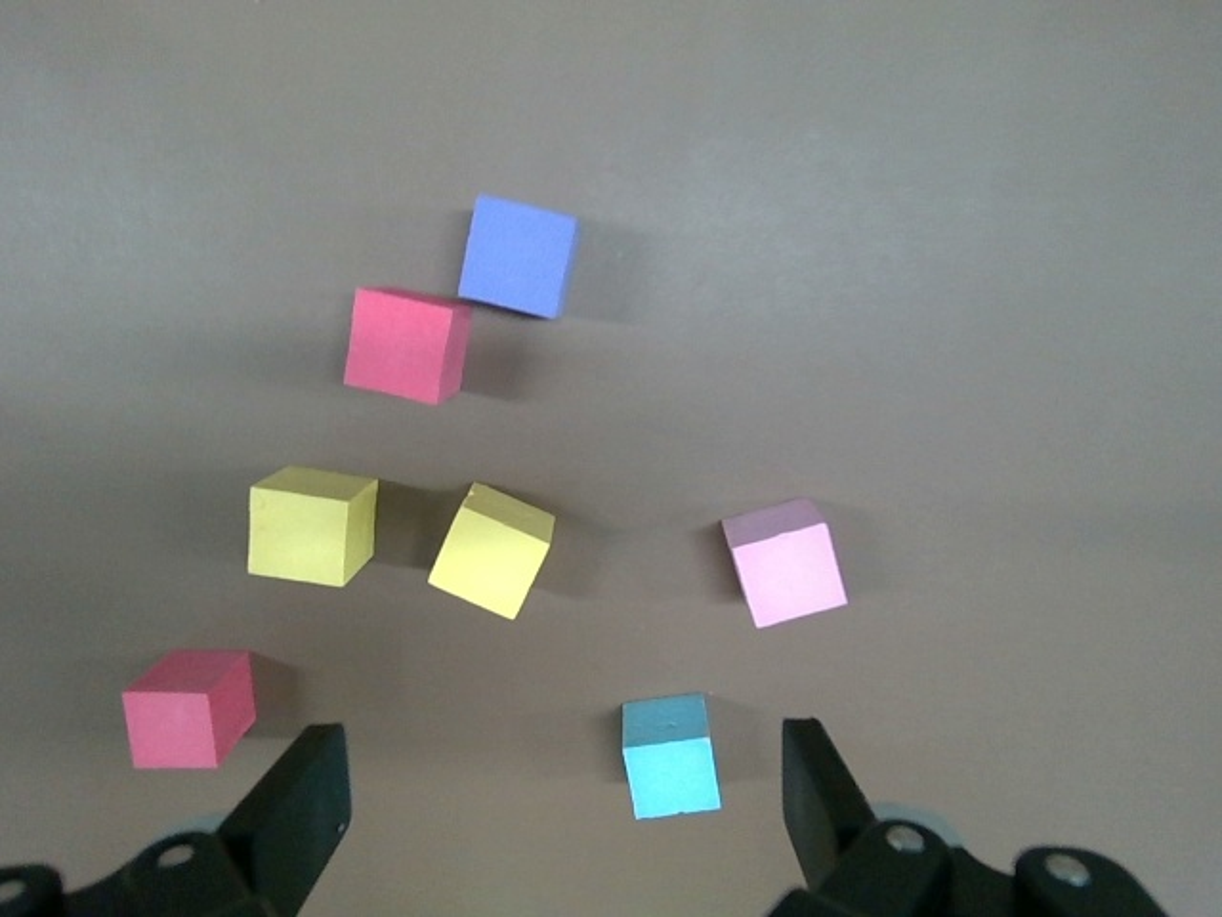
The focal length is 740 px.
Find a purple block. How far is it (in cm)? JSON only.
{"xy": [783, 549], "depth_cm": 47.6}
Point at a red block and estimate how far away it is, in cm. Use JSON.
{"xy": [188, 707], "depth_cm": 50.5}
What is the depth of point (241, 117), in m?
0.47
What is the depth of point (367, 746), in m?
0.58
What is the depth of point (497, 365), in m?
0.51
